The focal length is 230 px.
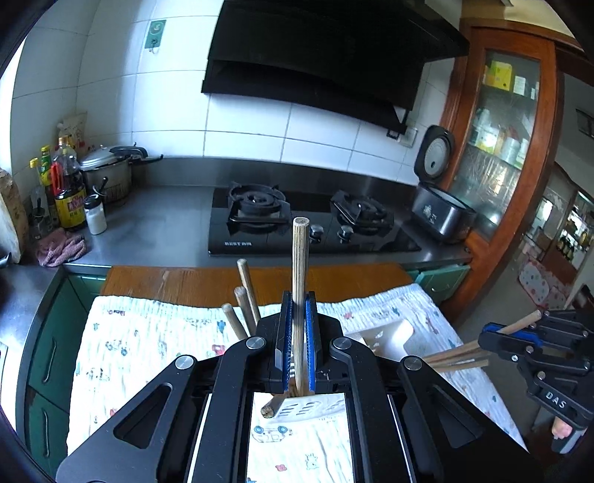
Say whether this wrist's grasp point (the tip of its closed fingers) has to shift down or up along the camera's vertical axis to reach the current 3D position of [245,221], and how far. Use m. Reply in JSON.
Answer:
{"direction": "up", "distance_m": 0.092}

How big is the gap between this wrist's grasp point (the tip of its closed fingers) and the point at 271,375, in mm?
64

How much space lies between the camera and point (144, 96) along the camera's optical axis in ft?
1.98

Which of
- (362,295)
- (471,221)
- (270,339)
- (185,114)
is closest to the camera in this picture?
(270,339)

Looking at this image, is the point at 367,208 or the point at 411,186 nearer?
the point at 367,208

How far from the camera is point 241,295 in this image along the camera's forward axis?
13.2 centimetres

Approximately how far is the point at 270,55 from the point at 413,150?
0.89m

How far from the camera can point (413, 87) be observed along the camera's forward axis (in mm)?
777

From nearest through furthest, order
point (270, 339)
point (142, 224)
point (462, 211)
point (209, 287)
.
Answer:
point (270, 339) → point (209, 287) → point (142, 224) → point (462, 211)

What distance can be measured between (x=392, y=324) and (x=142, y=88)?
1.06 metres

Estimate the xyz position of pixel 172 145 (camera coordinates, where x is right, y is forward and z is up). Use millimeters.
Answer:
(-516, 765, 383)

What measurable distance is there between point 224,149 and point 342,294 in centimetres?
72.5

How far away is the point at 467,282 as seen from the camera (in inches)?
36.11

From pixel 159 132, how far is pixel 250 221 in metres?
0.55

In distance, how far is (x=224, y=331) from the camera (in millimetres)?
357

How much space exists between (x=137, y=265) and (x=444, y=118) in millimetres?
1516

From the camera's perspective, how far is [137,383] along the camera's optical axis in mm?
226

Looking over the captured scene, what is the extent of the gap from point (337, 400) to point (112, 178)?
86.9 cm

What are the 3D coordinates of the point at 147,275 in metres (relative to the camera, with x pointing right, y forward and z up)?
(-0.332, 0.414, -0.077)

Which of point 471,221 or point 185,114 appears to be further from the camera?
point 471,221

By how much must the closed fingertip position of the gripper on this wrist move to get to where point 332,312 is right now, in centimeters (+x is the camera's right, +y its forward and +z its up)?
(6.6, 31.3, -11.1)

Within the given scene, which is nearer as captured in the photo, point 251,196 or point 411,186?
point 251,196

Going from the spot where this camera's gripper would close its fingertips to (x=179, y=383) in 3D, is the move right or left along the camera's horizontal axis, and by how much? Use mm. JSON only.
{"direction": "left", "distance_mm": 39}

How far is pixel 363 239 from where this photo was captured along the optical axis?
2.546 ft

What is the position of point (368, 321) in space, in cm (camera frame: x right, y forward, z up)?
(14.2, 44.0, -16.9)

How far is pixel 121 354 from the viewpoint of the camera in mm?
253

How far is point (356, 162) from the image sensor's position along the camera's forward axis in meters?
1.04
